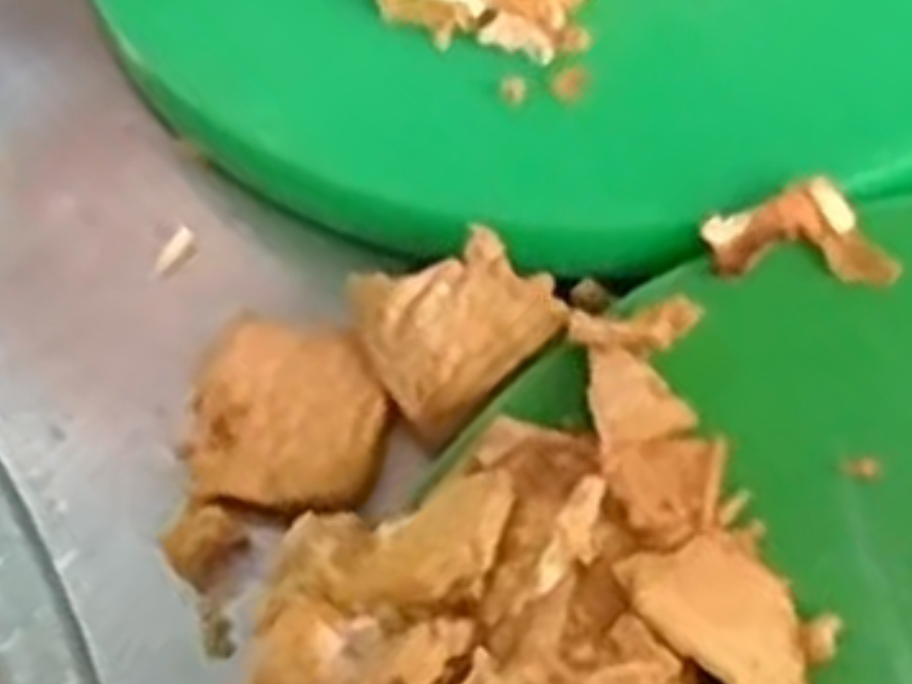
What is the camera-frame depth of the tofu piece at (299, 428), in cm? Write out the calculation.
Edge pixels: (187, 426), (389, 424)
Real size across the view ≈ 6.2 cm
Size in the image = √((389 − 187)² + (426 − 424)²) = 202 px
Focal length ≈ 1960 px
Distance from the camera = focal length × real size ÷ size in the image = 1960 × 6.2 ÷ 202 = 60.2 cm
